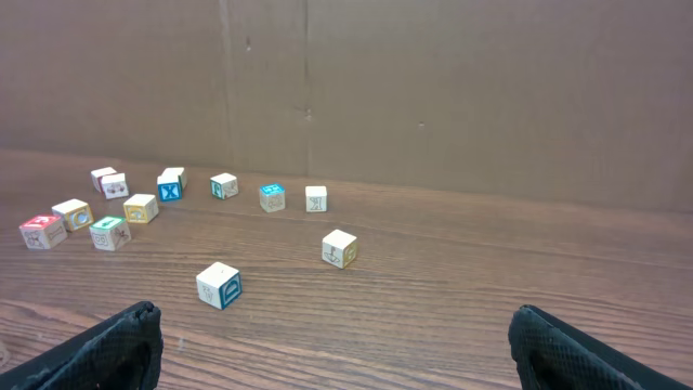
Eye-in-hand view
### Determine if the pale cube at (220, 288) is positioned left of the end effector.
Yes

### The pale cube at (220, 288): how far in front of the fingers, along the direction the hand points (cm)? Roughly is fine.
19 centimeters

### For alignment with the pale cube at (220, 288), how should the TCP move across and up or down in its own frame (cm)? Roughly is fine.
Left by 12 centimeters / down by 15 centimeters

